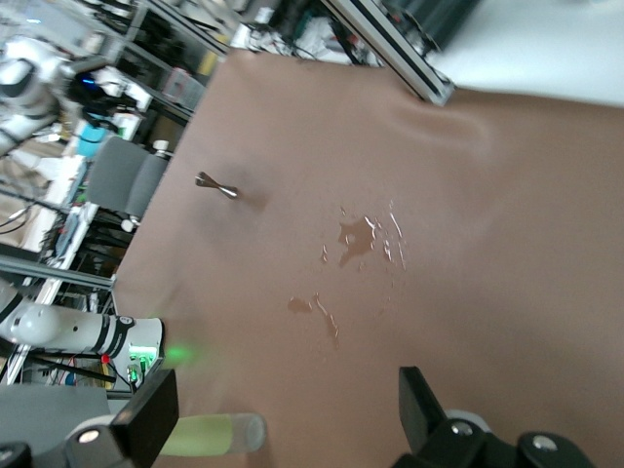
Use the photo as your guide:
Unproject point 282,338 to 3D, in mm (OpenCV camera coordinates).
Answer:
(-70, 224, 817)

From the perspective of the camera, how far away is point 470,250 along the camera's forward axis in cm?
57.7

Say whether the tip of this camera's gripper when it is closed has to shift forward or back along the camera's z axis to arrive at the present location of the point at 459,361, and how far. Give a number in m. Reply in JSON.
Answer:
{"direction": "forward", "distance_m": 0.378}

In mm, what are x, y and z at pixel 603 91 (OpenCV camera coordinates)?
(398, -199, 516)

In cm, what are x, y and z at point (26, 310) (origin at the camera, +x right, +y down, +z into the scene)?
(-72.8, 19.0, 94.6)

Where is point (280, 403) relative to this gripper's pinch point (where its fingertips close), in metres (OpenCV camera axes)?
(-0.059, 0.282, 0.601)

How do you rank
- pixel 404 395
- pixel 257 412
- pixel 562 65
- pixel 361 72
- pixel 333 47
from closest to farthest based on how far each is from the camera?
1. pixel 404 395
2. pixel 562 65
3. pixel 257 412
4. pixel 361 72
5. pixel 333 47

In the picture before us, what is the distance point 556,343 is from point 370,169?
17.87 inches

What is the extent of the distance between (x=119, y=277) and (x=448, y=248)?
1.552 meters

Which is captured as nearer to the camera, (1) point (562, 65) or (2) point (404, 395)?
(2) point (404, 395)

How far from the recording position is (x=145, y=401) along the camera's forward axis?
12.2cm

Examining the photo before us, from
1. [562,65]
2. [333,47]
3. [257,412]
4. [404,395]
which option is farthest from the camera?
[333,47]

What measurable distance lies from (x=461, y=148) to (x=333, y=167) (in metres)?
0.303

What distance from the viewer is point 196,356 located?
1.038m

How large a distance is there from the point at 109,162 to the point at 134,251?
3.148 ft

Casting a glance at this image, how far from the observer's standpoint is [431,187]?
0.660 metres

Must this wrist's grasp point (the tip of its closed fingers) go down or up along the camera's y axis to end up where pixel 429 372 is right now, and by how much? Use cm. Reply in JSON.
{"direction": "down", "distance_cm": 14.8}

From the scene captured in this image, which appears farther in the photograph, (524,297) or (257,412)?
(257,412)

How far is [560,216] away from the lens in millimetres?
503

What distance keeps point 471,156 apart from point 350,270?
11.75 inches

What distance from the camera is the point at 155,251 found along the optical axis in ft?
4.841

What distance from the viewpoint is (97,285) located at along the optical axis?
1.696m

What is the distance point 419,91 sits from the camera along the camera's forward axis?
69.2 cm

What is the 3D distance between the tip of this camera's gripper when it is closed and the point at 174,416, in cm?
4.9

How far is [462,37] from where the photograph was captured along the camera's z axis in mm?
727

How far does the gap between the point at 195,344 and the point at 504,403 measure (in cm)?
82.5

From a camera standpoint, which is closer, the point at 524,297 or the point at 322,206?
the point at 524,297
